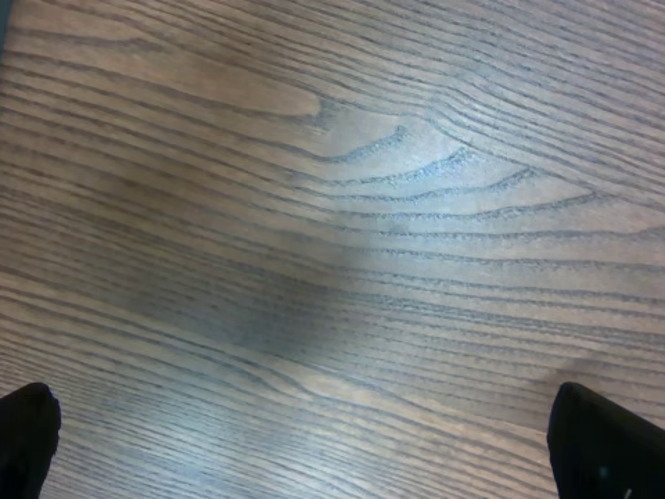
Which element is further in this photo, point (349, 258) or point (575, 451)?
point (349, 258)

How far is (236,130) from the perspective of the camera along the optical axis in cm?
19.9

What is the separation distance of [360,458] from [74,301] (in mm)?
163

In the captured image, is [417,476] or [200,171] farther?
[417,476]

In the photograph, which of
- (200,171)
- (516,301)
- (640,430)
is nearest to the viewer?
(640,430)

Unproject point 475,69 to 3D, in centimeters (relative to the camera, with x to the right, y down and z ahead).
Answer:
(6.2, -7.9, 20.3)

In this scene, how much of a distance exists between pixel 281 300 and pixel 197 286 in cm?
4.1

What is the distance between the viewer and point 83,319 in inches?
8.17

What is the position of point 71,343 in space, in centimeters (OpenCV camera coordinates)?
(-12.8, 4.6, 20.9)

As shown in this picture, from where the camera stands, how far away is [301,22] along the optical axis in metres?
0.194

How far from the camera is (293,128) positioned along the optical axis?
0.659ft

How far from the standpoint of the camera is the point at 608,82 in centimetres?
20.8

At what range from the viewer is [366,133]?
8.02 inches

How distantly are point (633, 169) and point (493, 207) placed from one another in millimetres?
65

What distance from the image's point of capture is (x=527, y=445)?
0.776 ft

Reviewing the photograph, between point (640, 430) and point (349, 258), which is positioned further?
point (349, 258)

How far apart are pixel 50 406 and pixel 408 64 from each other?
0.184 meters

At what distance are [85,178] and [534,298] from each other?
21.8cm

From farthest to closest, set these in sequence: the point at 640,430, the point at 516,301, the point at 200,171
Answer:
the point at 516,301
the point at 200,171
the point at 640,430

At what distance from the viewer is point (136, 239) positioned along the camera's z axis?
203 mm

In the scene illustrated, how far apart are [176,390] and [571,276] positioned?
199mm

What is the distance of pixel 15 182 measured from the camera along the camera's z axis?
19.4 centimetres

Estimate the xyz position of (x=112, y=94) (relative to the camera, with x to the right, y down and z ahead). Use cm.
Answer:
(-9.8, -6.9, 19.2)
